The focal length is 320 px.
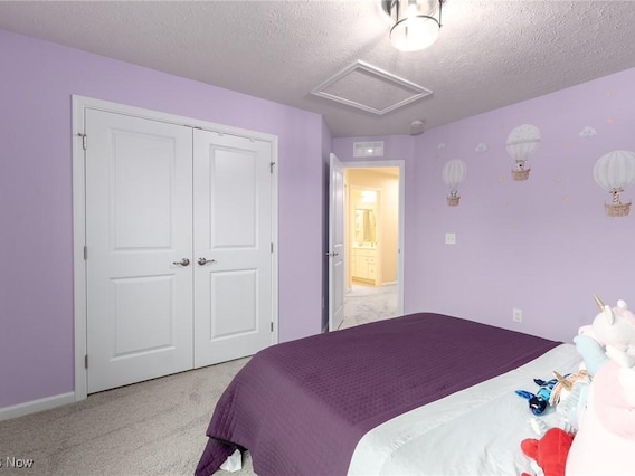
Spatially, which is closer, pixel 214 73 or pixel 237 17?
pixel 237 17

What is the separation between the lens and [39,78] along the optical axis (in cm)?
209

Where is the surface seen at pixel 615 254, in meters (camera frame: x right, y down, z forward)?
(2.30, 0.13, 2.36)

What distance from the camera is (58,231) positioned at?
214 cm

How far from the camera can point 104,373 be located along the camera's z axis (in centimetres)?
232

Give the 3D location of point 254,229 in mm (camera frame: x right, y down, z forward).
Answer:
(-575, -76, 2930)

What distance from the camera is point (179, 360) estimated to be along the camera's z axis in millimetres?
2605

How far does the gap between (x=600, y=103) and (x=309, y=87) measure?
7.63ft

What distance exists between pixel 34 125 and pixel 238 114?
4.53ft

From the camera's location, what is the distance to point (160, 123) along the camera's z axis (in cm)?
249

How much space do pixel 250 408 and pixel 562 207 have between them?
9.53ft

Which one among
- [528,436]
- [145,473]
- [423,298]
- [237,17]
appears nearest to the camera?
[528,436]

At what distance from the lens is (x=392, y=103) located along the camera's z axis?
294cm

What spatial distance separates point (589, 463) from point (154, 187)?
2708mm

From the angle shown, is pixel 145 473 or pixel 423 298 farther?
pixel 423 298

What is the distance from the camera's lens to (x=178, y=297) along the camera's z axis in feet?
8.49

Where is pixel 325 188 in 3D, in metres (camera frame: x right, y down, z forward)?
(0.10, -0.56, 3.58)

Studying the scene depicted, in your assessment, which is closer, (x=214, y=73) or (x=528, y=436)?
(x=528, y=436)

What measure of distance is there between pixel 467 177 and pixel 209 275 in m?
2.80

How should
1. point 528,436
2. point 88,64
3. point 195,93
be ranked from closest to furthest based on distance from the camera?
point 528,436, point 88,64, point 195,93

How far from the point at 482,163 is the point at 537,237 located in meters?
0.93

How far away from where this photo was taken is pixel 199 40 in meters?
2.05

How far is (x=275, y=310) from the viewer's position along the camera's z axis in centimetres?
305
